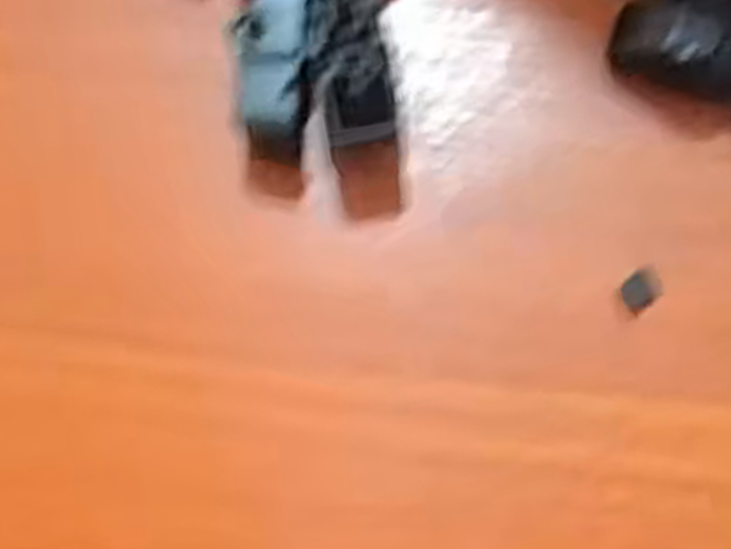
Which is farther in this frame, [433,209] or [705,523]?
[433,209]

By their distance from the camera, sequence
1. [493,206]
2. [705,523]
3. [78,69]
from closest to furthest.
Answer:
[705,523] → [493,206] → [78,69]

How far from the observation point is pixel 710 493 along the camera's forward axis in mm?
273

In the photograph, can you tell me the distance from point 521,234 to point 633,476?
6.0 cm

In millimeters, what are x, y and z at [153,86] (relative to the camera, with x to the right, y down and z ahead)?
(-53, -47, 327)

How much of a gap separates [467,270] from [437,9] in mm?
68

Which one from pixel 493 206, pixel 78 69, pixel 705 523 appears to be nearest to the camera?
pixel 705 523

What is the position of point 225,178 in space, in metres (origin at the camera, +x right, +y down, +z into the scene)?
(-0.034, -0.023, 0.316)

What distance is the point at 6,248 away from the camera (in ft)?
1.047

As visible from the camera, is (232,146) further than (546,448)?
Yes

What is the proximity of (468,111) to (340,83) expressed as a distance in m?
0.034

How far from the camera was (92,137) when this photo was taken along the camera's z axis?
327 mm

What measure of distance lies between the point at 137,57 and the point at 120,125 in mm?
19

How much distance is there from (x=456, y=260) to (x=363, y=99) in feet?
0.139

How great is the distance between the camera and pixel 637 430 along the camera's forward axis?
0.279 metres

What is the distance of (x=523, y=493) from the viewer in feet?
0.905

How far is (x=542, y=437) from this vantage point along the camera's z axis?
28.0 cm

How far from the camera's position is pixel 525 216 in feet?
0.986

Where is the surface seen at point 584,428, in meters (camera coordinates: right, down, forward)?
(0.047, 0.033, 0.281)

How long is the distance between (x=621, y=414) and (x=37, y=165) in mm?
154

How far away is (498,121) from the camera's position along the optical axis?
0.309 metres

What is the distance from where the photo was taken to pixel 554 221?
299mm

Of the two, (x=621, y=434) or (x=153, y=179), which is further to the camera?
(x=153, y=179)
